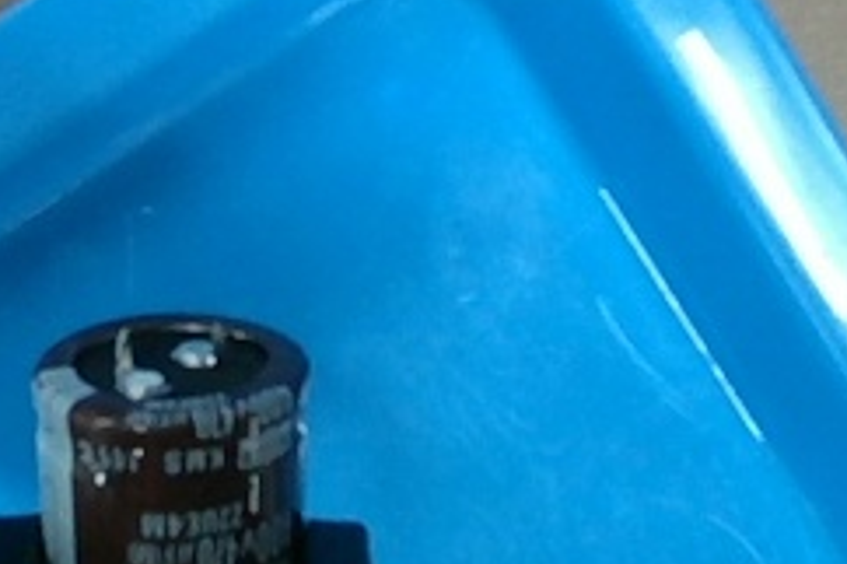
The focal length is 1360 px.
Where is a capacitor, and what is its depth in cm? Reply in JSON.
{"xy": [166, 544], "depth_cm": 14.1}
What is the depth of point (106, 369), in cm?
15.0
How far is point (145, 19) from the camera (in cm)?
14.4
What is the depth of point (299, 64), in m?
0.174
